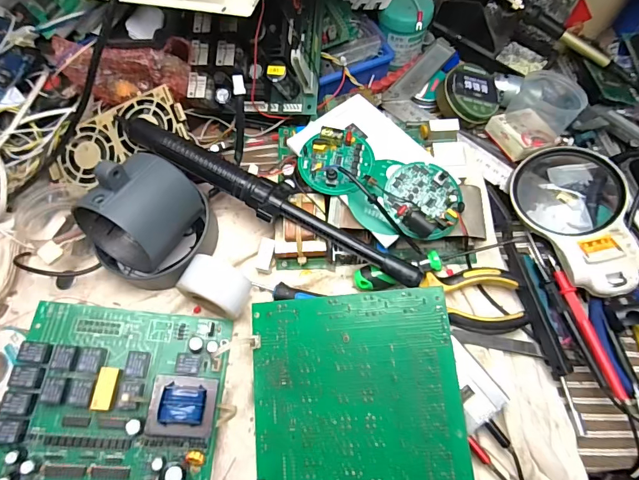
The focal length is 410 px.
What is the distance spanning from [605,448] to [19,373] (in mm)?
458

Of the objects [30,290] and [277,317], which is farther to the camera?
[30,290]

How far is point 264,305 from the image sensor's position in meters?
0.359

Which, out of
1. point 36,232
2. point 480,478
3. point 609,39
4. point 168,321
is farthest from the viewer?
point 609,39

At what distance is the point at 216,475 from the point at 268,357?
0.308 feet

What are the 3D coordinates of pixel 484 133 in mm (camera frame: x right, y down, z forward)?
(190, -124, 465)

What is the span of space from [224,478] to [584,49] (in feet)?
1.866

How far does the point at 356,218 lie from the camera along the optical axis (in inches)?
14.67

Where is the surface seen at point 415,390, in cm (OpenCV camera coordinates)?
(7.2, 11.2, 32.2)

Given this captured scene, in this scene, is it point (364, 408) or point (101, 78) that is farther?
point (101, 78)

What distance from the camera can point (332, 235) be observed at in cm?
36.5

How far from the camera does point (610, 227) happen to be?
367mm

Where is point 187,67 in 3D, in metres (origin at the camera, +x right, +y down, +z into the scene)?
(-0.129, -0.170, 0.385)

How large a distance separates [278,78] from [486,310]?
28.8 cm

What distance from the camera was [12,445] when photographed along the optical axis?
1.015 ft

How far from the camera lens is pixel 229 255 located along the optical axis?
15.90 inches

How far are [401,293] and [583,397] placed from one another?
186 millimetres

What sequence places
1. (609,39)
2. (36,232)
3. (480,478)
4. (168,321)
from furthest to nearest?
(609,39), (36,232), (168,321), (480,478)

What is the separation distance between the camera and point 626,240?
356 mm

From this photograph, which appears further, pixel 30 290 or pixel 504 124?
pixel 504 124

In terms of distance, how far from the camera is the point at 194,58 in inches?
15.55

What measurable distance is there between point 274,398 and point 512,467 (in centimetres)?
18.5

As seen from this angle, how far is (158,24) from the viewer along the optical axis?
1.248 feet
